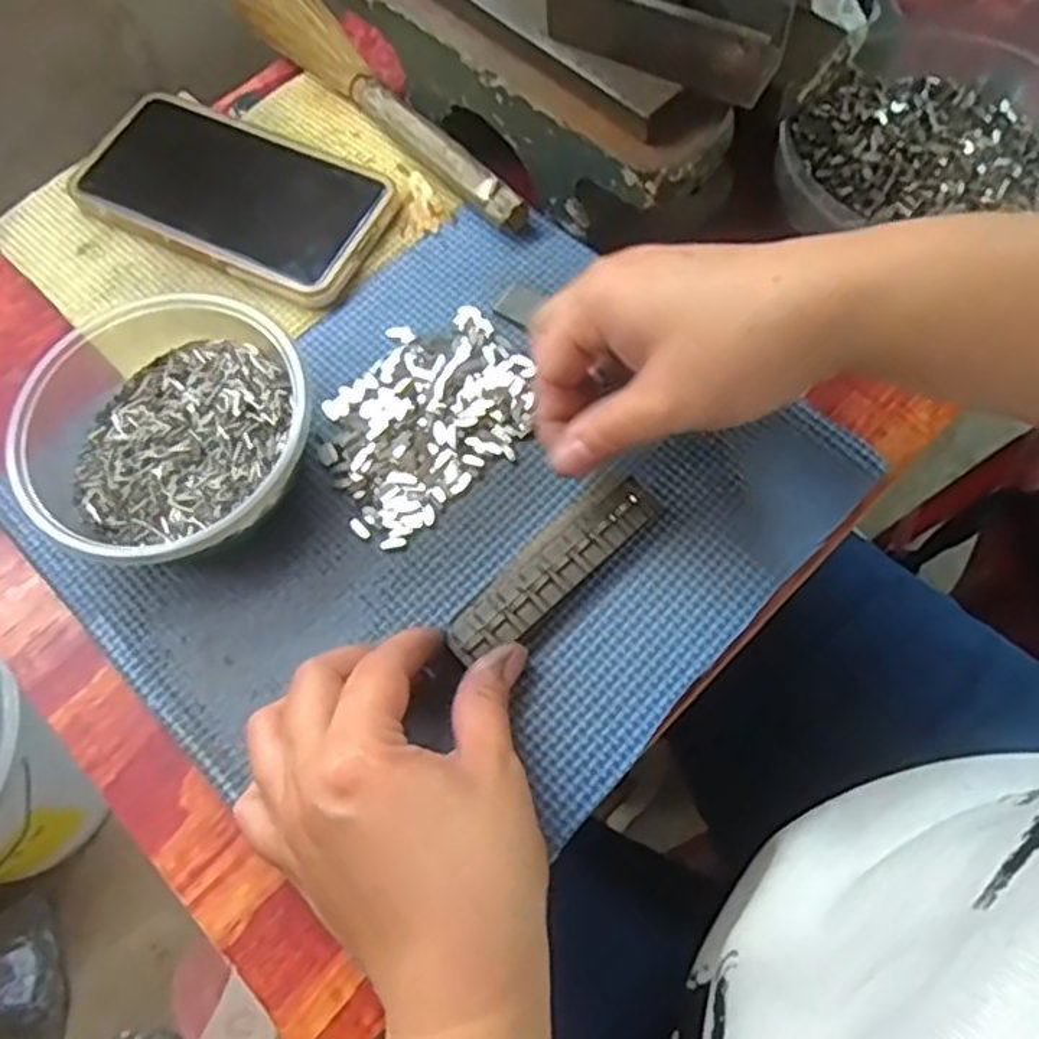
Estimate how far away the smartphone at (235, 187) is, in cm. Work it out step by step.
Edges: (102, 140), (369, 254)
Real size parallel to the image plane ~ 14.2 cm
Size in pixels = sqrt((369 - 102)**2 + (254 - 140)**2) = 290 px
Focal length ~ 850 px
Distance = focal length * real size / size in pixels = 850 * 14.2 / 290 = 41.6 cm
